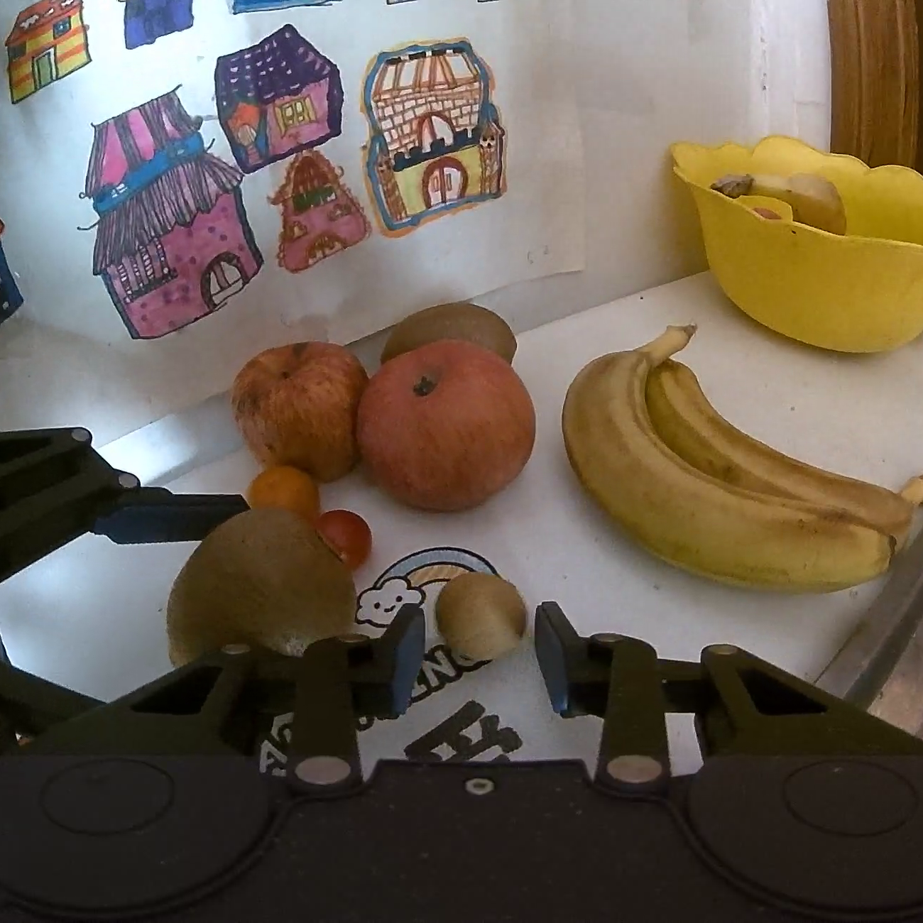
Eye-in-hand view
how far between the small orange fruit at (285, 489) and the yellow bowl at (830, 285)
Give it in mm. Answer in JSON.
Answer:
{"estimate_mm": 286}
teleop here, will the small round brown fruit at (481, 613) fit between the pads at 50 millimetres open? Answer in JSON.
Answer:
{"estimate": true}
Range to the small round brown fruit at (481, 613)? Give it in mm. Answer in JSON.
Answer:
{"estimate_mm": 142}
